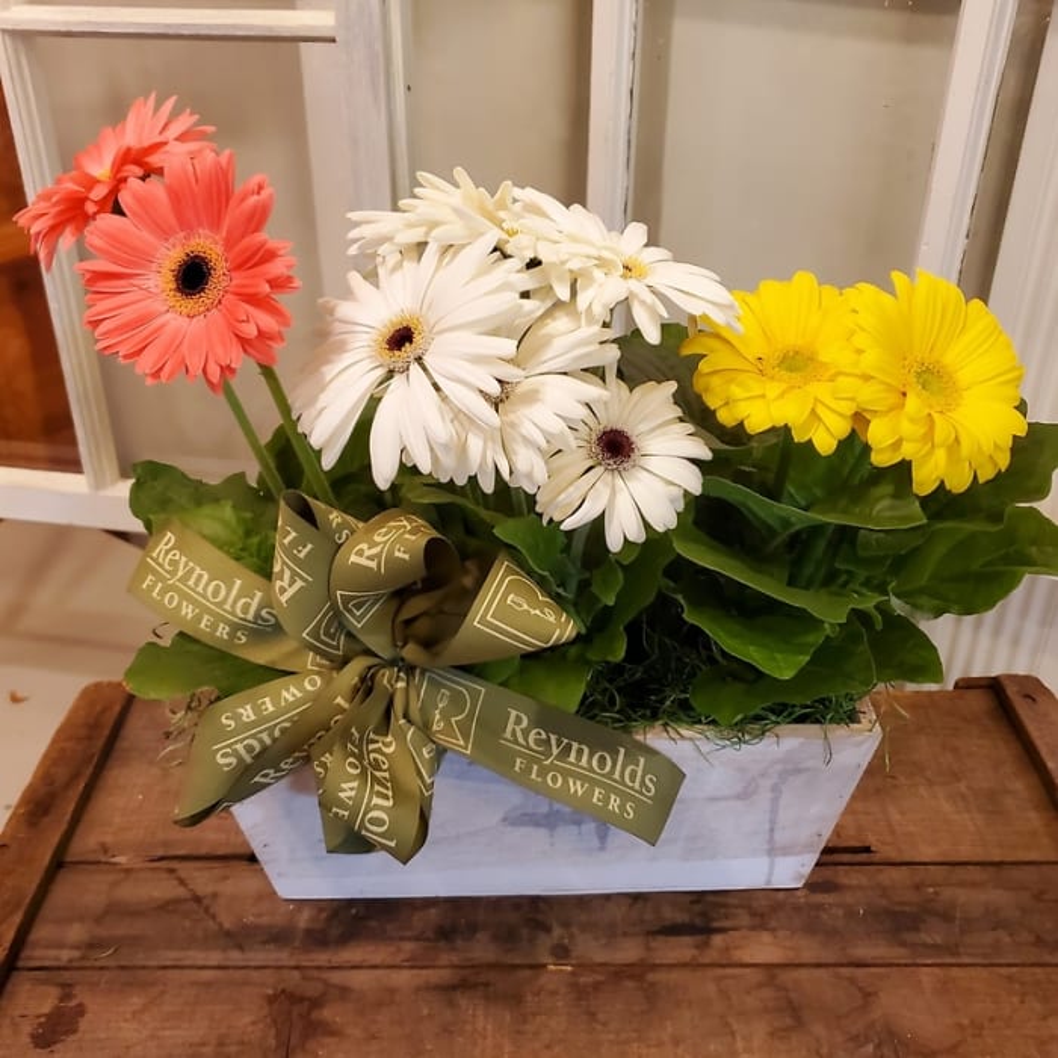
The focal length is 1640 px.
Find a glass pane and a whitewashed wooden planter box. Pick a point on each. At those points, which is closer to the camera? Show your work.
Glass pane: pixel (259, 147), depth ≈ 96.7 cm
Whitewashed wooden planter box: pixel (578, 851), depth ≈ 75.0 cm
Compare the depths: 75.0 < 96.7
Answer: whitewashed wooden planter box
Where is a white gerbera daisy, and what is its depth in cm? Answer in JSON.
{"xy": [413, 355], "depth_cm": 62.2}
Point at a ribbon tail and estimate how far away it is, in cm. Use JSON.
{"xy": [550, 751], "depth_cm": 69.1}
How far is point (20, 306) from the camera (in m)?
1.045
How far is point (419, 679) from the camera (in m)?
0.697
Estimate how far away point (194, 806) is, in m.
0.684
